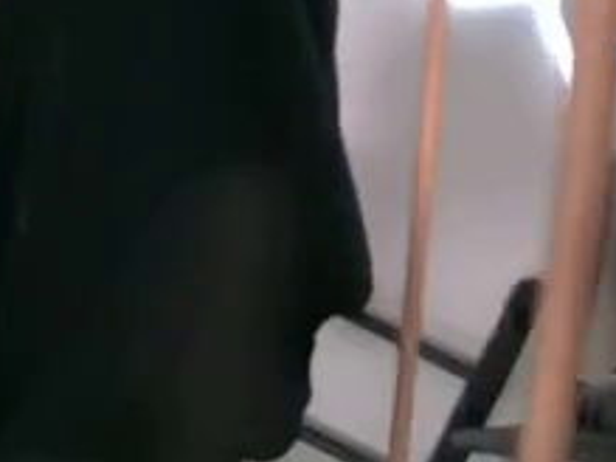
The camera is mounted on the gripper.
Input: From this vantage point, how far off is the point at (507, 356)?
Output: 40.3 in
Input: How far away does the point at (471, 446) sit from the point where this was shot?
Output: 38.3 in
Input: How far off is the point at (465, 46) from whoever took this picture?
Output: 43.0 in
Input: Give me the direct distance from the point at (465, 46) to the point at (549, 100).
Output: 4.8 in
Input: Checking: how far is the point at (369, 390) from my camera right now?
Output: 40.9 in
Input: What is the distance between the camera and the point at (549, 100)?
Output: 43.2 in
